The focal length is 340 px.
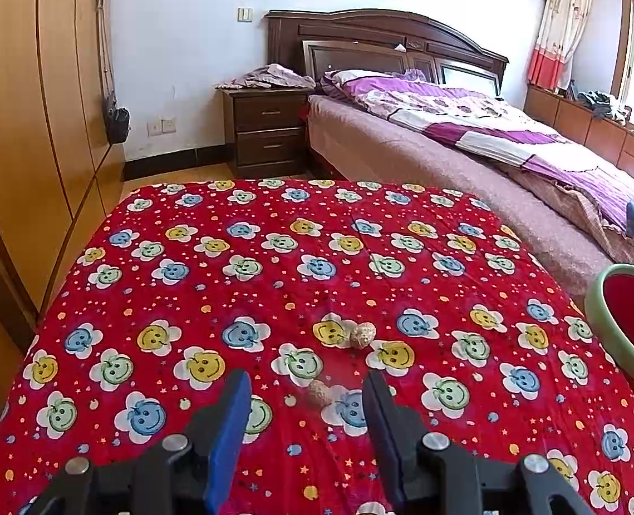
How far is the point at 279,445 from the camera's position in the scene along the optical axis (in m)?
0.19

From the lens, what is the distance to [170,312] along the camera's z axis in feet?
0.90

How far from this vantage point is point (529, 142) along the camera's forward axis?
1354mm

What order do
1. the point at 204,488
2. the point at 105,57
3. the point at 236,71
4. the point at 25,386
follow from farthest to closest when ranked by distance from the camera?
1. the point at 236,71
2. the point at 105,57
3. the point at 25,386
4. the point at 204,488

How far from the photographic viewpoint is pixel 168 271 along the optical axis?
1.050 feet

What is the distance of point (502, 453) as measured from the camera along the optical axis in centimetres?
18.1

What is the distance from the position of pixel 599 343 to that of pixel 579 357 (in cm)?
4.8

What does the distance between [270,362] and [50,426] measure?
180mm

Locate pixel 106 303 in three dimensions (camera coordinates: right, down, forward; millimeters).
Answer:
(-196, 39, 274)

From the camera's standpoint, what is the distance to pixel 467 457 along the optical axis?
0.214ft

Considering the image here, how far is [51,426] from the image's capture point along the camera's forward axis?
0.557 ft

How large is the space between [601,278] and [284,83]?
175.3cm

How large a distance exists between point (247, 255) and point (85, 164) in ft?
3.33

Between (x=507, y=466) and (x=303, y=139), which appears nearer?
(x=507, y=466)

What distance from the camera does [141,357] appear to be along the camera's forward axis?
23.3 centimetres

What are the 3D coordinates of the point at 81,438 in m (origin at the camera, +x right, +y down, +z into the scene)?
(-0.163, 0.120, 0.169)

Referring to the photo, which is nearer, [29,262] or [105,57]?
[29,262]
